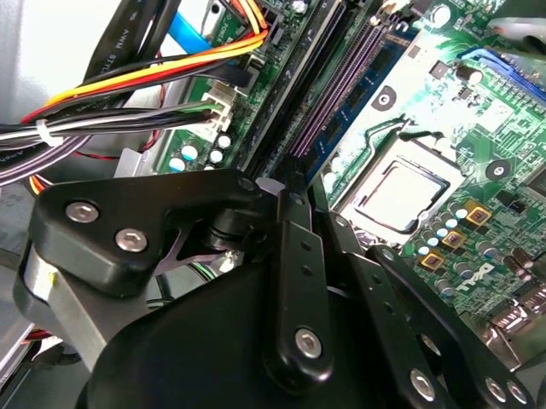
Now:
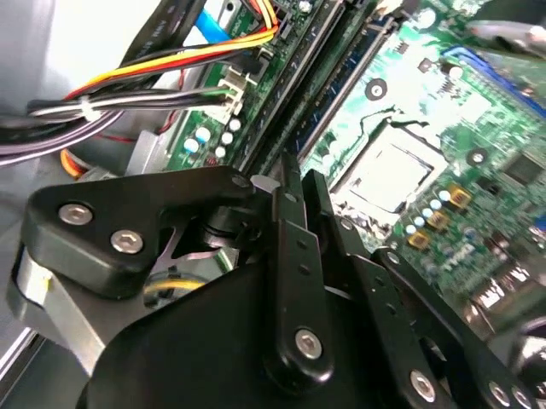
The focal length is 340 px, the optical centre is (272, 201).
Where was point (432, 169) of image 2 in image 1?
[447, 184]
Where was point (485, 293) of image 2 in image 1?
[508, 317]
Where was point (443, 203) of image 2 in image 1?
[459, 221]
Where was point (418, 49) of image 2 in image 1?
[431, 52]
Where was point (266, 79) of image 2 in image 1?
[259, 89]
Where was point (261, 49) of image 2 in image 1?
[251, 57]
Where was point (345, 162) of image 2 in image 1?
[350, 178]
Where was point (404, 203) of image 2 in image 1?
[416, 221]
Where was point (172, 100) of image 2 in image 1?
[148, 120]
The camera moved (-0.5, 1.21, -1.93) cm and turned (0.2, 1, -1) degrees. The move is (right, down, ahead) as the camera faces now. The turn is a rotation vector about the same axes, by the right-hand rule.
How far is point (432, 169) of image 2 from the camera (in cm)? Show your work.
In image 1: (447, 184)
Lens distortion: small
Without the rotation = (447, 184) rotated by (-0.2, -1, 1) degrees = (440, 188)
Shift in y = 188 − 169 = 19 px
Pixels from centre = 188 − 201 = -13 px
Depth = (focal length × move down − pixels from centre × move ahead) ÷ shift = (340 × 1.21 − (-13) × (-1.93)) ÷ 19 = (411.4 − 25.09) ÷ 19 = 386.31 ÷ 19 = 20.3 cm
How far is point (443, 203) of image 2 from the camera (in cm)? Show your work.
In image 1: (459, 221)
Lens distortion: small
Without the rotation = (459, 221) rotated by (-0.2, -1, 1) degrees = (451, 225)
Shift in y = 225 − 203 = 22 px
Pixels from centre = 225 − 201 = 24 px
Depth = (focal length × move down − pixels from centre × move ahead) ÷ shift = (340 × 1.21 − 24 × (-1.93)) ÷ 22 = (411.4 − (-46.32)) ÷ 22 = 457.72 ÷ 22 = 20.8 cm
